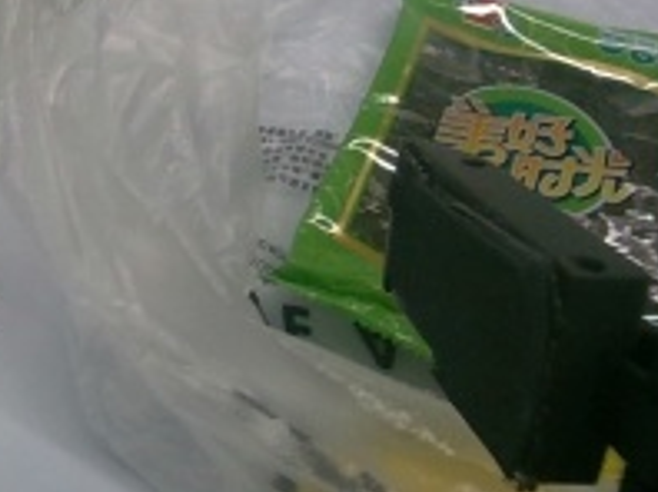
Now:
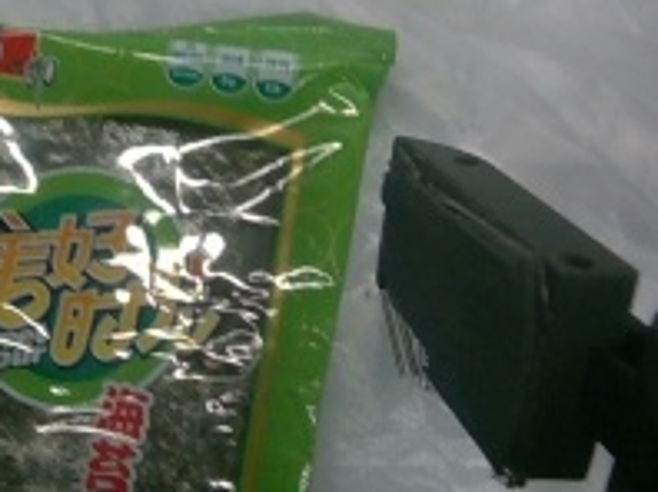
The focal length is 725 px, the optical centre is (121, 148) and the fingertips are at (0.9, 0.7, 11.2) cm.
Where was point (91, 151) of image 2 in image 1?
[538, 79]
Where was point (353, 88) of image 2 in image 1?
out of view
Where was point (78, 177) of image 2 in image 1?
[527, 92]
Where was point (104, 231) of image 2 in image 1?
[546, 125]
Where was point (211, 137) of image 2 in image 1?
[627, 88]
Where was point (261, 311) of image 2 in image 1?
out of view
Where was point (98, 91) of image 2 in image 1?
[545, 45]
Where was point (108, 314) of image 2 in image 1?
[550, 172]
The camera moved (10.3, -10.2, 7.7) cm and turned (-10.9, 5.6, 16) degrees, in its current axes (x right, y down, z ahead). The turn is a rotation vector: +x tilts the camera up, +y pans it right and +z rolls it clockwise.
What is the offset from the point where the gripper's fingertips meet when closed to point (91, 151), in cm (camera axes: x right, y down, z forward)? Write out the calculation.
Match in image 1: (538, 79)
Lens distortion: small
Corrected for the turn = (538, 79) rotated by (10.9, -5.6, -16) degrees = (414, -161)
Shift in x = 414 − 91 = 323 px
Pixels from centre = 414 − 121 = 293 px
Depth = (focal length × move right − pixels from centre × move ahead) / shift = (725 × 10.3 − 293 × 7.7) / 323 = (7467.5 − 2256.1) / 323 = 5211.4 / 323 = 16.1 cm
Right of the camera = (x − centre x) × depth / focal length = (91 − 121) × 16.1 / 725 = -0.7 cm
Down from the camera = (y − centre y) × depth / focal length = (151 − 148) × 16.1 / 725 = 0.1 cm
From the fingertips = (right, down, depth) − fingertips = (-0.7, 0.1, 16.1) − (0.9, 0.7, 11.2) = (-1.6, -0.6, 4.9) cm
If I closed now, would that point be between the fingertips? no
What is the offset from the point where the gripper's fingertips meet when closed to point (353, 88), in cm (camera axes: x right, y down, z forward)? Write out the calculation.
Match in image 1: out of view, so can't triangulate
Depth by eye ≈ 15.5 cm
Right of the camera = (x − centre x) × depth / focal length = (353 − 121) × 15.5 / 725 = 5.0 cm
Down from the camera = (y − centre y) × depth / focal length = (88 − 148) × 15.5 / 725 = -1.3 cm
From the fingertips = (right, down, depth) − fingertips = (5.0, -1.3, 15.5) − (0.9, 0.7, 11.2) = (4.1, -2.0, 4.3) cm
If I closed now, would that point be between the fingertips? no
